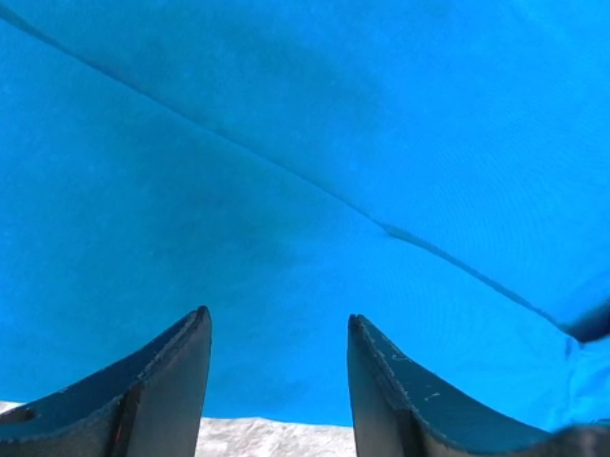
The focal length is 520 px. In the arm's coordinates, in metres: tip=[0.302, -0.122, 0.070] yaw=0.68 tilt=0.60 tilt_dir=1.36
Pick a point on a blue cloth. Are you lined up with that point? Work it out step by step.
Blue cloth: pixel (456, 144)
Spot straight below the gripper: (209, 238)
Gap right in the picture ≈ 0.114 m
Gap up in the picture ≈ 0.023 m
Picture right, in the arm's axes = (cos(yaw), sin(yaw)) = (cos(0.68), sin(0.68)) = (0.778, 0.629)
Picture up, in the arm's axes = (-sin(yaw), cos(yaw)) = (-0.629, 0.778)
Move = gap right · picture right + gap up · picture up = 0.114 · (0.778, 0.629) + 0.023 · (-0.629, 0.778) = (0.074, 0.090) m
Goal = tip + move = (0.302, -0.122) + (0.074, 0.090) = (0.376, -0.032) m
Distance to move = √(0.074² + 0.090²) = 0.117 m
Lined up (within 0.02 m)? 0.117 ≥ 0.02, so no
